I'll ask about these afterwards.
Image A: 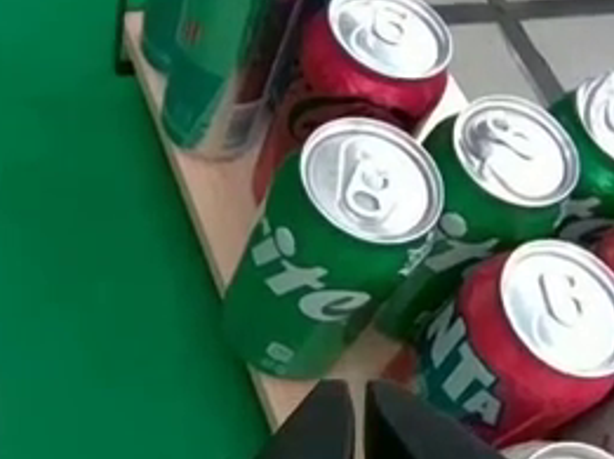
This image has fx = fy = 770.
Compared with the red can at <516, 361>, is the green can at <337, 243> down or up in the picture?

Up

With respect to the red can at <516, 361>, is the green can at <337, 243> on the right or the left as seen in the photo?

Left

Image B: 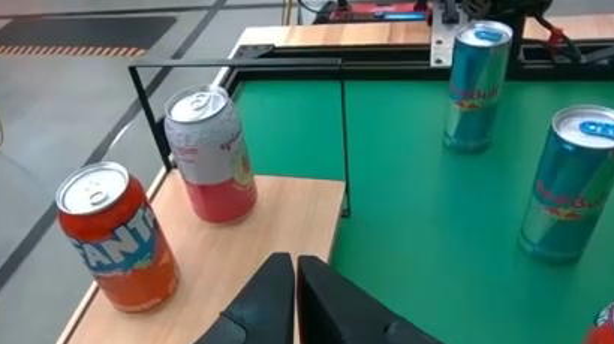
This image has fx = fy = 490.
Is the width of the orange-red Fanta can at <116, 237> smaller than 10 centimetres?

Yes

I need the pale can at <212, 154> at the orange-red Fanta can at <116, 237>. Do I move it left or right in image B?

Left

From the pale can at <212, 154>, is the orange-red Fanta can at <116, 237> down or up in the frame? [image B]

Down

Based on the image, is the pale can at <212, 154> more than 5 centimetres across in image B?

Yes

